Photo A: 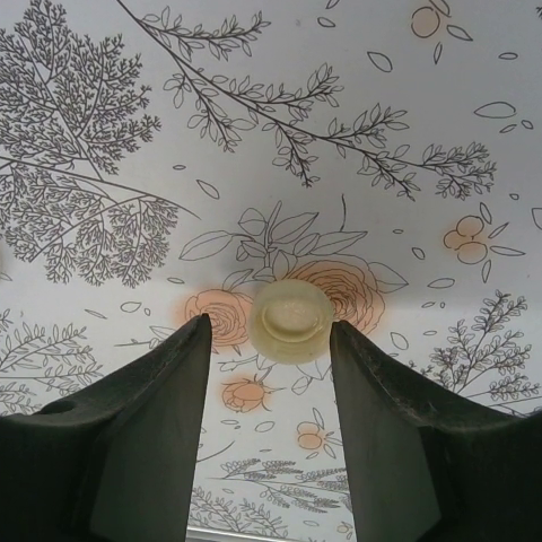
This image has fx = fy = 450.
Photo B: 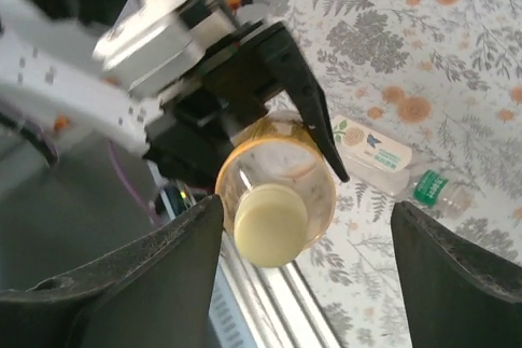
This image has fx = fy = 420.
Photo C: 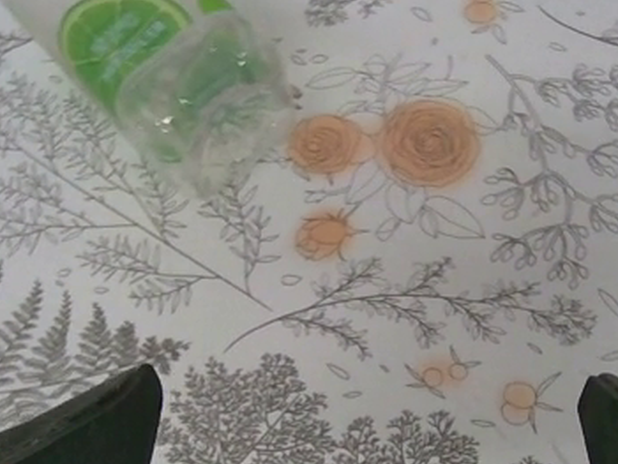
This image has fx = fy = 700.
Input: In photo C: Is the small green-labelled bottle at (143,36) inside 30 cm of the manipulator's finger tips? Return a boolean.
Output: true
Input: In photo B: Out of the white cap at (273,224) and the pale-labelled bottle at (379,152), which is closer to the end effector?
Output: Closest is the white cap.
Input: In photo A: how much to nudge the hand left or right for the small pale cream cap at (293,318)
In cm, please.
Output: My estimate is 0.8 cm to the right.
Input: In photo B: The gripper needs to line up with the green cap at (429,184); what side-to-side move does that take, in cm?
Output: Roughly 14.0 cm to the right.
